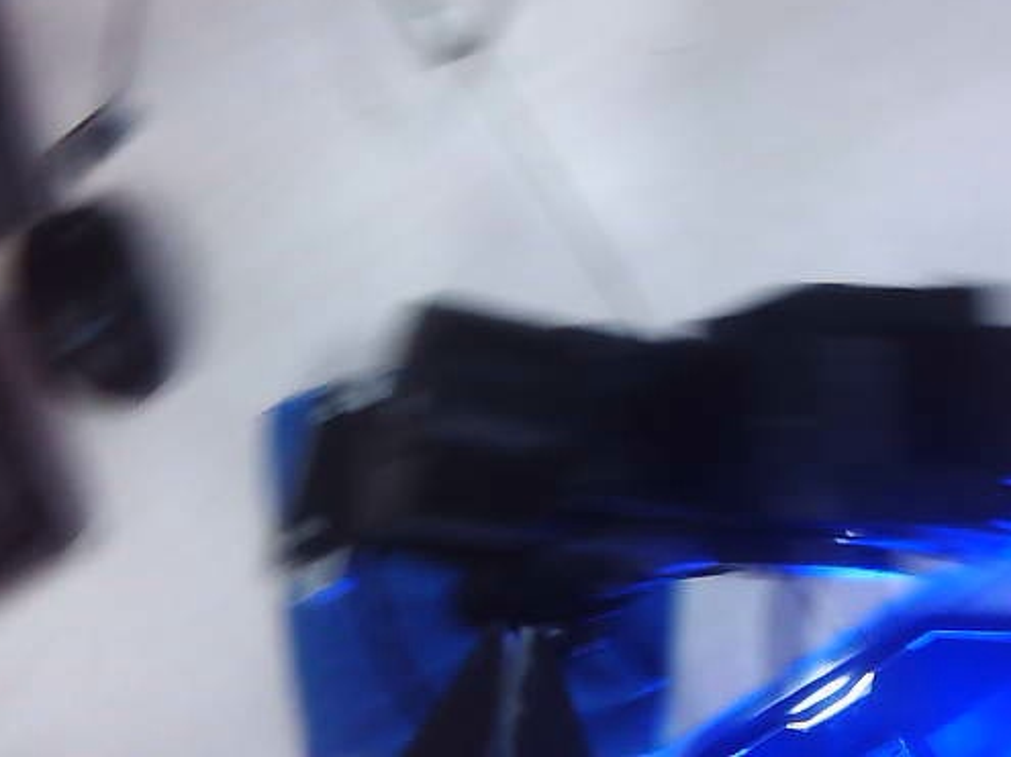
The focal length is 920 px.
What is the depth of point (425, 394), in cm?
22.5
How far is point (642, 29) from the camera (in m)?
0.517
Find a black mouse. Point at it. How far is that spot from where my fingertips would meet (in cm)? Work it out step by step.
Where the fingertips would meet: pixel (515, 641), depth ≈ 9.5 cm
Black mouse: pixel (99, 298), depth ≈ 43.7 cm
Forward = object depth − fingertip depth = 43.7 − 9.5 = 34.2 cm
Right of the fingertips ≈ -22.8 cm
Down from the fingertips ≈ -2.4 cm
Distance = √(forward² + right² + down²) = √(34.2² + (-22.8)² + (-2.4)²) = 41.2 cm
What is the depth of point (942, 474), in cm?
18.5
